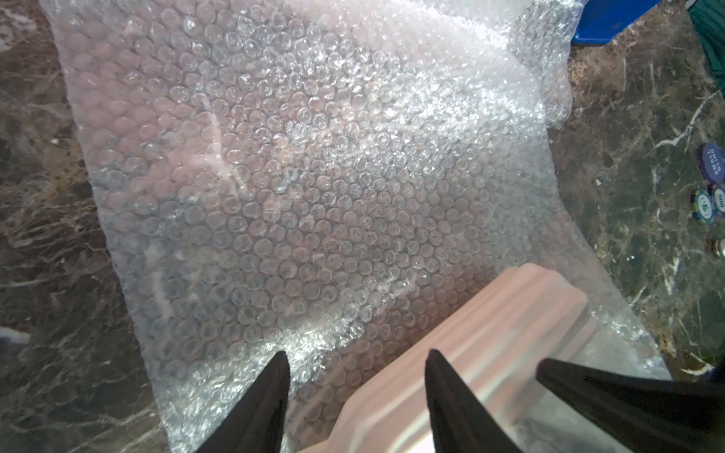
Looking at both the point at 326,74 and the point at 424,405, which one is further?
the point at 326,74

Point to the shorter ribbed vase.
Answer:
(491, 333)

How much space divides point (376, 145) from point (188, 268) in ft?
0.437

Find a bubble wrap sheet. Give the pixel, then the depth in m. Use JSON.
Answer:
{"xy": [314, 176], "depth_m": 0.163}

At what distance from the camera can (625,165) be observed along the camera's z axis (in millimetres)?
270

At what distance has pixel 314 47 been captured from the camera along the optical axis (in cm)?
16.9

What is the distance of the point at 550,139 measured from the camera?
0.238 m

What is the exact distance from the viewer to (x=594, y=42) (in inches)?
10.41

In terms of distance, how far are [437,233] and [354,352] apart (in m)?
0.095

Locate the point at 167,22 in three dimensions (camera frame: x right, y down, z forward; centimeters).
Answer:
(-10.9, -10.6, 14.6)

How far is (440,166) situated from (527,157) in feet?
0.315

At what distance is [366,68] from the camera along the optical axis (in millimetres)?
178

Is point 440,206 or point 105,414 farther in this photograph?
point 440,206

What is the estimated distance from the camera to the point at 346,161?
169mm

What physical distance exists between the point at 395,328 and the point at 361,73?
16.6cm

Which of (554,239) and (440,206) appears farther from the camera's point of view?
(554,239)

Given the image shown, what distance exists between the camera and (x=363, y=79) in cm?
17.7

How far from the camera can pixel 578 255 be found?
0.232 metres

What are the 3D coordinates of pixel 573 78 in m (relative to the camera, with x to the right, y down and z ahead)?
(0.224, -0.136, 0.261)
